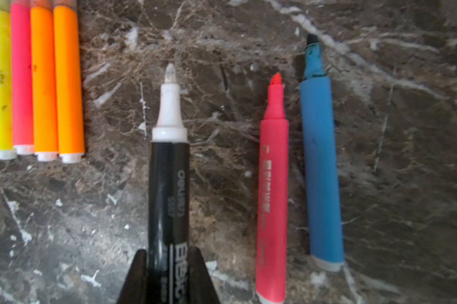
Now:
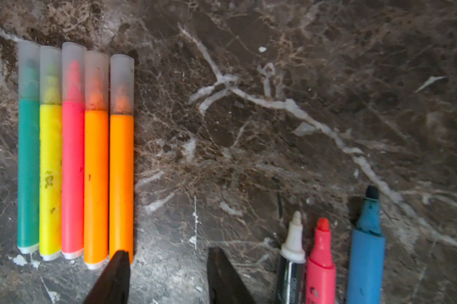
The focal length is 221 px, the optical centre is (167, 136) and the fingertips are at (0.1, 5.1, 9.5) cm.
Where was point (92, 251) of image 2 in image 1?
[40, 140]
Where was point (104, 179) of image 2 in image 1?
[50, 70]
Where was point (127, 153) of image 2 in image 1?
[70, 42]
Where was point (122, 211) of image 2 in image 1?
[68, 97]
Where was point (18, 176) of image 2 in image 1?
out of view
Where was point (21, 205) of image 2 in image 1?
out of view
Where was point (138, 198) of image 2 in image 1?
[88, 93]
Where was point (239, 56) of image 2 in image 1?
out of view
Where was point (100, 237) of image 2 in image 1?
[48, 128]
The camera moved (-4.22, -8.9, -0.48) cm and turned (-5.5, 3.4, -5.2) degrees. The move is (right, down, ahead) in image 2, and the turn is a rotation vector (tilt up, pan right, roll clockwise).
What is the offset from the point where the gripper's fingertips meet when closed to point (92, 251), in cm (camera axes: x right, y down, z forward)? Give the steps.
Match in image 1: (40, 140)
Lens distortion: small
Corrected for the turn = (40, 140) rotated by (5.5, -3.4, 5.2) degrees = (22, 106)
Parallax in y = 106 - 251 = -145 px
Pixels from centre = 106 - 136 = -30 px
Depth = (focal length * move down - pixels from centre * move ahead) / parallax = (221 * (-8.9) - (-30) * (-0.48)) / (-145) = (-1966.9 - 14.4) / (-145) = -1981.3 / (-145) = 13.7 cm
Right of the camera ~ -4.7 cm
Down from the camera ~ 6.7 cm
From the fingertips = (right, down, depth) - fingertips = (-4.7, 6.7, 13.7) - (0.1, 5.1, 9.5) = (-4.8, 1.6, 4.2) cm
Between the fingers? no
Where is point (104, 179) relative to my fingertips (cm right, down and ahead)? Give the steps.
Match in image 1: (50, 70)
Lens distortion: small
Corrected for the turn = (50, 70) rotated by (5.5, -3.4, 5.2) degrees = (36, 32)
Parallax in y = 32 - 179 = -147 px
Pixels from centre = 32 - 136 = -104 px
Depth = (focal length * move down - pixels from centre * move ahead) / parallax = (221 * (-8.9) - (-104) * (-0.48)) / (-147) = (-1966.9 - 49.92) / (-147) = -2016.82 / (-147) = 13.7 cm
Right of the camera ~ -3.9 cm
Down from the camera ~ 2.5 cm
From the fingertips = (right, down, depth) - fingertips = (-3.9, 2.5, 13.7) - (0.1, 5.1, 9.5) = (-4.0, -2.6, 4.2) cm
Between the fingers? no
